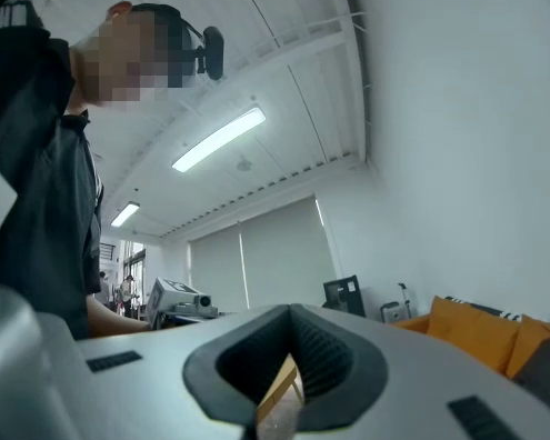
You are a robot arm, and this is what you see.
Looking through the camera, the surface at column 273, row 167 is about 255.3 cm away.
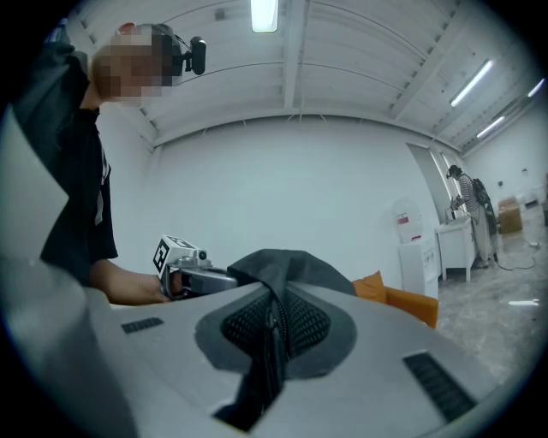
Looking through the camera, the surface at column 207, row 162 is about 133.7 cm away.
